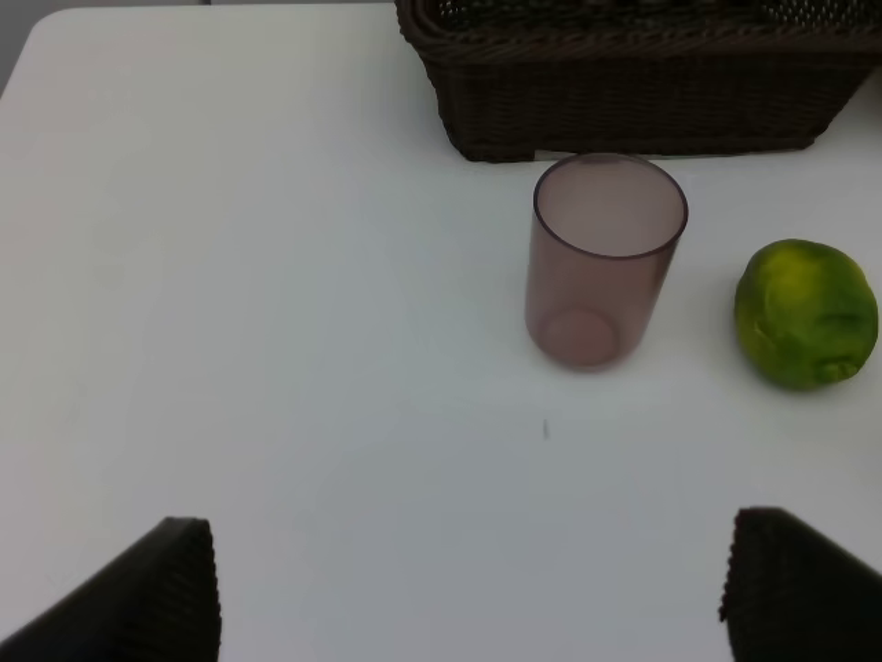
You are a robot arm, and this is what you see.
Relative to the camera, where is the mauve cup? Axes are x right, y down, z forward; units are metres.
(0.077, -0.057, 0.395)

